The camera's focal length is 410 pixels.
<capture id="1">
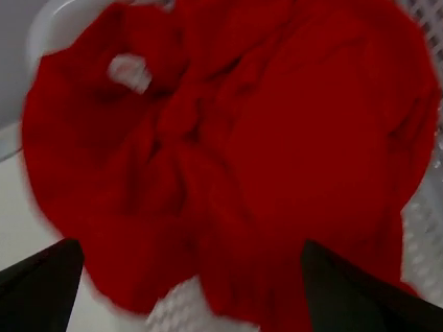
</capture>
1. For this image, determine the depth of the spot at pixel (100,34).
27.1 centimeters
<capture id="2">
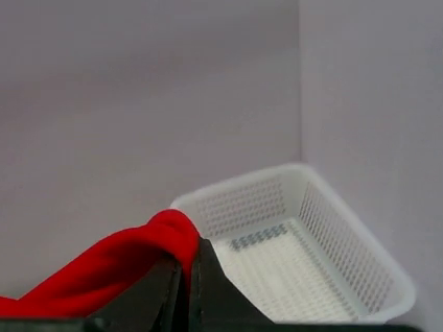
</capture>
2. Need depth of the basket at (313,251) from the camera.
71.6 centimeters
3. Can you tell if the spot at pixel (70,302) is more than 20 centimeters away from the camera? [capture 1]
no
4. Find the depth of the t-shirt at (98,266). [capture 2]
13.8 centimeters
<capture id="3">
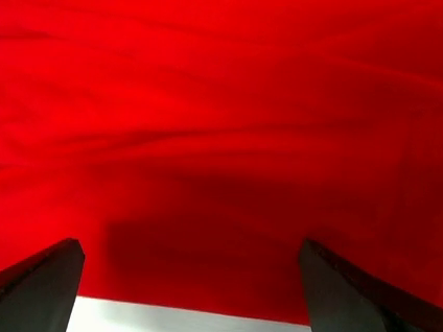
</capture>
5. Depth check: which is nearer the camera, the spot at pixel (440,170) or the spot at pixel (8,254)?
the spot at pixel (440,170)
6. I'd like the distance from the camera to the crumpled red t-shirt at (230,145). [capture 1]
28.5 centimeters
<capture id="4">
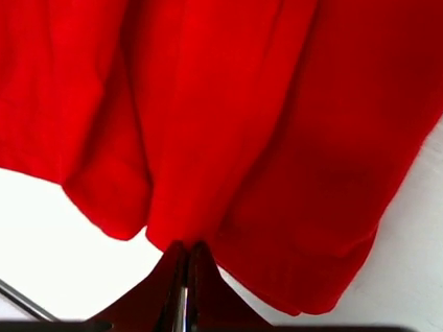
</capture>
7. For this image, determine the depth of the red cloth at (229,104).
13.2 centimeters
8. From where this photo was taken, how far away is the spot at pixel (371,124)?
12.4 centimeters
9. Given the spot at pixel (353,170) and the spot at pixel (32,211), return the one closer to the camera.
the spot at pixel (353,170)
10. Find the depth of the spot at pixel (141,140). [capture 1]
27.7 centimeters
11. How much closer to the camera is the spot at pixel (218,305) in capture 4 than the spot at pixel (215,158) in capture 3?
6.2 centimeters
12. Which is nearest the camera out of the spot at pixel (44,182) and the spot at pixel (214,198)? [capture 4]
the spot at pixel (214,198)
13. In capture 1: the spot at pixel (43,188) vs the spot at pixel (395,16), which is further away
the spot at pixel (395,16)
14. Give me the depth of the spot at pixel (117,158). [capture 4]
15.6 centimeters
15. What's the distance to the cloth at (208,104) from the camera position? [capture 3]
14.2 centimeters
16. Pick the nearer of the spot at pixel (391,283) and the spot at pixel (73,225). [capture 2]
the spot at pixel (391,283)
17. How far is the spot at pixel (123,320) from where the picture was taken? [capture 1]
23.0 centimeters
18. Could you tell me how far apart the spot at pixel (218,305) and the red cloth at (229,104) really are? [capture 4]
6.8 centimeters
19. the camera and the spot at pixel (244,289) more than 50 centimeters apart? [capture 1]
no
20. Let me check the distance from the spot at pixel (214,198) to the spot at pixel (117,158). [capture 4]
4.1 centimeters
